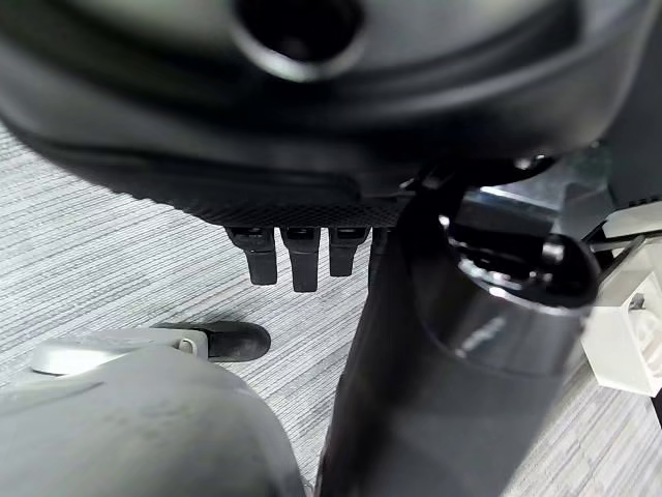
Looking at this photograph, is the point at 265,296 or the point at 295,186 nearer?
the point at 295,186

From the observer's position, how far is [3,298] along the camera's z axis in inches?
18.25

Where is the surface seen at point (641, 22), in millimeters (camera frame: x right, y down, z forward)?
(42, -34, 43)

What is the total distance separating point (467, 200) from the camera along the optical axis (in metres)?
0.064

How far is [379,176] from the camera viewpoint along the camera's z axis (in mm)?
64

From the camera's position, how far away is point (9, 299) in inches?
18.37

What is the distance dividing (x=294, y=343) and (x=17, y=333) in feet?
1.390

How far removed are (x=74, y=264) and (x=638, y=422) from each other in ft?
5.225

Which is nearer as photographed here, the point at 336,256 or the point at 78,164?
the point at 78,164

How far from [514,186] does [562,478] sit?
3.681ft

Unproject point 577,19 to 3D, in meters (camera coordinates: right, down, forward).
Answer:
(0.031, -0.032, 0.041)

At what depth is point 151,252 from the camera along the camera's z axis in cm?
53.4

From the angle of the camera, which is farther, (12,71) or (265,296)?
(265,296)

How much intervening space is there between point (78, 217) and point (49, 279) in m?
0.104

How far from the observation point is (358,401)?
8.2cm

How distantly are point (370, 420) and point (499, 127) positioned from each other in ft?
0.229

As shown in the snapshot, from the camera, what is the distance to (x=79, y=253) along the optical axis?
501mm

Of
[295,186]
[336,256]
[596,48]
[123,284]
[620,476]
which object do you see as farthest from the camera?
[620,476]

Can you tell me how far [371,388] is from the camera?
0.078 m

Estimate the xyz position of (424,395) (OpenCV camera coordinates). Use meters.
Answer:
(0.017, 0.029, 0.068)

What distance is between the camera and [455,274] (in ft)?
0.202

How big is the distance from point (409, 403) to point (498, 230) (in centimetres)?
4.3

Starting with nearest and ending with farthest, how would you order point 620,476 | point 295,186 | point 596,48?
point 596,48, point 295,186, point 620,476
